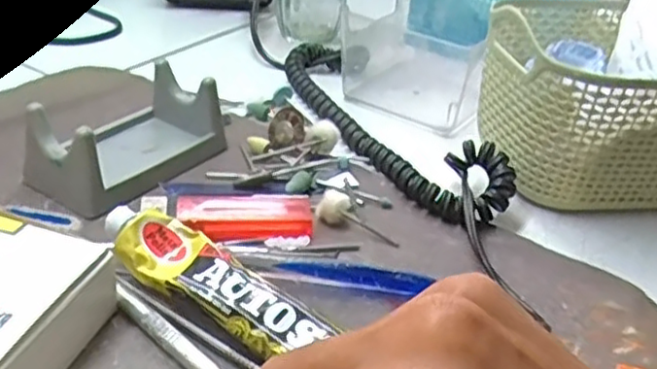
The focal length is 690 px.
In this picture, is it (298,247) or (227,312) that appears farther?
(298,247)

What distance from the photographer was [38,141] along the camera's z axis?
32.9cm

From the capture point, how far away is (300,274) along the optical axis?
294 mm

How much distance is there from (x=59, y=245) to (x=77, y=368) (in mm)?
45

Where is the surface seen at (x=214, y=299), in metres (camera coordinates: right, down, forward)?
(-0.043, 0.043, 0.258)

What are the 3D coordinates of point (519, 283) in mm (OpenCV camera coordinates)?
(86, 45, 313)

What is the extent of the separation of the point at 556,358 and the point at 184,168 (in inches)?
9.55

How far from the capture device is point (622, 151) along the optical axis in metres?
0.342

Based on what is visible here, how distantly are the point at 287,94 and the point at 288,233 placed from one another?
0.150 meters

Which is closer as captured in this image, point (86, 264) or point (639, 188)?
point (86, 264)

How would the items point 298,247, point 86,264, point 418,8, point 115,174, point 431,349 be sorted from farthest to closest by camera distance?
point 418,8 → point 115,174 → point 298,247 → point 86,264 → point 431,349

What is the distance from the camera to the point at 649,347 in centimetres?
28.5

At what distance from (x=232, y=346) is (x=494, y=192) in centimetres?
16.0

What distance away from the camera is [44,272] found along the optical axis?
242 mm

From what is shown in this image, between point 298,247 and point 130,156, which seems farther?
point 130,156

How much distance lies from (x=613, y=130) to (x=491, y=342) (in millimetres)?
213

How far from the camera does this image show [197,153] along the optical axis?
0.377 metres

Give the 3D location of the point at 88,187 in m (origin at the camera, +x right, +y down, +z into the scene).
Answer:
(-0.111, 0.002, 0.322)

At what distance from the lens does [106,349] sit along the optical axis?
0.850 feet

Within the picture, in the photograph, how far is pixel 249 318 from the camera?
253 millimetres

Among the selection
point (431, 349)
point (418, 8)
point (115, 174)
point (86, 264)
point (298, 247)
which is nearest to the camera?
point (431, 349)

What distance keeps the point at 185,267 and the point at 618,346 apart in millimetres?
180

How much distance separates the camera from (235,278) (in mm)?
266
